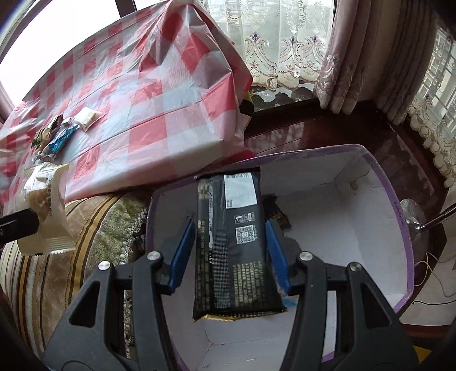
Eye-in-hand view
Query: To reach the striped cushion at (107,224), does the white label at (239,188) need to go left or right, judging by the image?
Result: left
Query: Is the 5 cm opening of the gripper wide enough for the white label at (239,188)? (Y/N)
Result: Y
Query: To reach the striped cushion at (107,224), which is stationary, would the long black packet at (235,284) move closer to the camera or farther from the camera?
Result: farther
